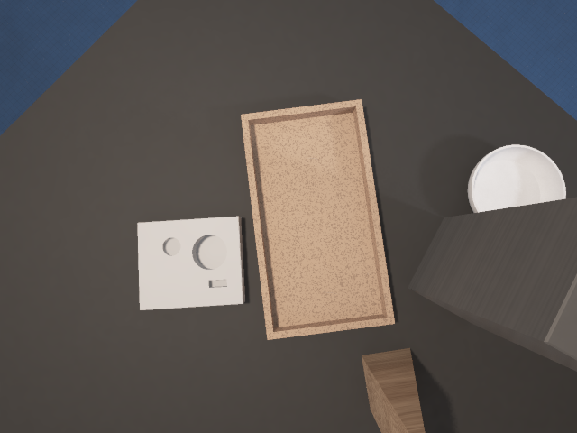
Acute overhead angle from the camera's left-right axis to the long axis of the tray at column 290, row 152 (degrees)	83 deg
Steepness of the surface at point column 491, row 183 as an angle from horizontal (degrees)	0 deg
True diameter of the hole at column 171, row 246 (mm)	15 mm
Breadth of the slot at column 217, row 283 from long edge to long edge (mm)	6 mm
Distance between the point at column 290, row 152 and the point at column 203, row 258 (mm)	115 mm
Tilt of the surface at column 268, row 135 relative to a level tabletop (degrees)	0 deg
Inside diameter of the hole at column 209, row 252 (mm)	28 mm
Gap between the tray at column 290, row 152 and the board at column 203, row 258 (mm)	12 mm
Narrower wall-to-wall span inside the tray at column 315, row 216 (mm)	88 mm
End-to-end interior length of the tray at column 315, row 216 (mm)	169 mm
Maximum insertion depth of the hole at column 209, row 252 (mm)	10 mm
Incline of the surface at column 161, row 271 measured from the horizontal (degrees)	0 deg
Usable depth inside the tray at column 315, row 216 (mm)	12 mm
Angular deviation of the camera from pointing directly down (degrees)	4 deg
